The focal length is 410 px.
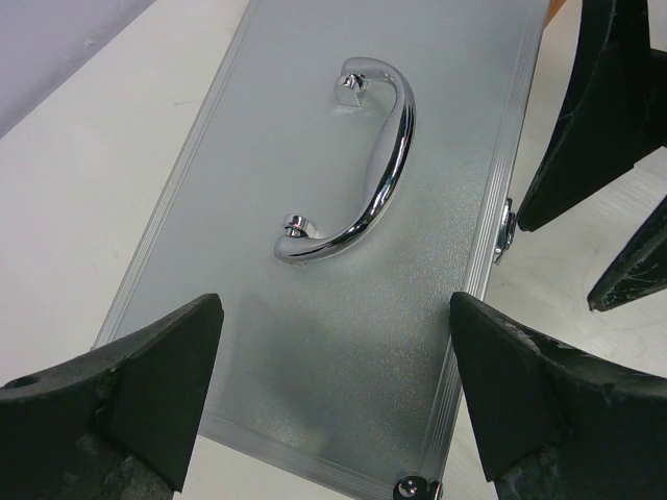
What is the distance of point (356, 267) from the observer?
6.37 inches

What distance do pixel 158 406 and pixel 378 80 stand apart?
5.96 inches

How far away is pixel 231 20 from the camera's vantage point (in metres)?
0.444

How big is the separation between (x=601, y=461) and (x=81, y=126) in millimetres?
525

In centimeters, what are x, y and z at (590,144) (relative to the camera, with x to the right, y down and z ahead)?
(11.7, -4.9, 18.8)

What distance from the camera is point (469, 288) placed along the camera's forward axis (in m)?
0.150

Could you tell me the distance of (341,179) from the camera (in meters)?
0.175

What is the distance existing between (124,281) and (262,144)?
0.293 ft

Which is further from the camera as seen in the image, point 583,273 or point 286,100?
point 583,273

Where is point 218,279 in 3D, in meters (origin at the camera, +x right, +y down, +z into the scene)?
(-0.052, 0.013, 0.174)

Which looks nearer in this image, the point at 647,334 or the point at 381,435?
the point at 381,435

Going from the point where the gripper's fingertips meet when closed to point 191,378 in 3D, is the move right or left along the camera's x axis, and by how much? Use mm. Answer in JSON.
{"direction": "left", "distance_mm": 41}

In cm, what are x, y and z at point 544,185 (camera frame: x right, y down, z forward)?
(10.0, -3.1, 19.7)

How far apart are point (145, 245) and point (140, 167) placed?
25.9cm

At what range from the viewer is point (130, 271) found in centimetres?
18.5

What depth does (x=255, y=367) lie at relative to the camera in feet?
0.529

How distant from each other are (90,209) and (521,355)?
43.2cm

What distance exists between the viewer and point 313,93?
19.3 cm

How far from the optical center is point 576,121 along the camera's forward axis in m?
0.180

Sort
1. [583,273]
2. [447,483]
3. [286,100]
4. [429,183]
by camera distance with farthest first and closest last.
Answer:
[583,273] > [447,483] > [286,100] > [429,183]

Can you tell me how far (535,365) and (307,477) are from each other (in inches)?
3.98

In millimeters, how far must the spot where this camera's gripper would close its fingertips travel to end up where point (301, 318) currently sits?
20

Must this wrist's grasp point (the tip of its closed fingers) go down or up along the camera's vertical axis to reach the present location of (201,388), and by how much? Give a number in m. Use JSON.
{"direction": "down", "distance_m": 0.024}

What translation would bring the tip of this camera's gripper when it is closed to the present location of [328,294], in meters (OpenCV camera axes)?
(-0.002, -0.001, 0.012)

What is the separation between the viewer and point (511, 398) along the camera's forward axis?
96 mm

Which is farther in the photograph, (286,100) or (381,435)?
(286,100)

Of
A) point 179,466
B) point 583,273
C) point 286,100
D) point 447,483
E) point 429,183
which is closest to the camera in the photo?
point 179,466
